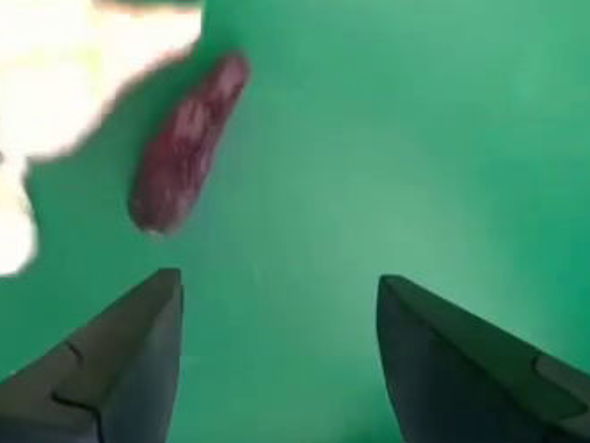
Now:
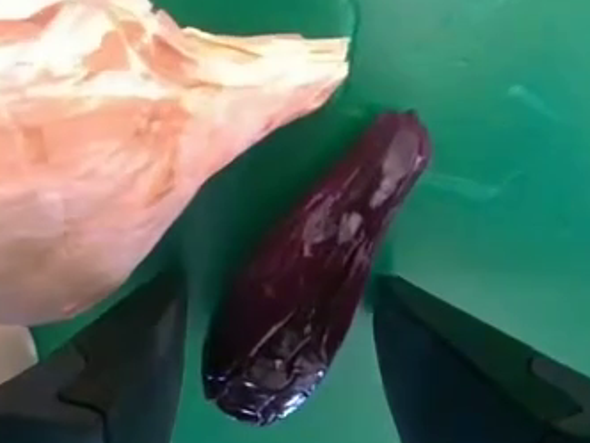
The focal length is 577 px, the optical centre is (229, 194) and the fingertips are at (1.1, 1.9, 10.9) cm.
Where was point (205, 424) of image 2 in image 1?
[133, 238]
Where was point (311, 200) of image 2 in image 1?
[181, 102]
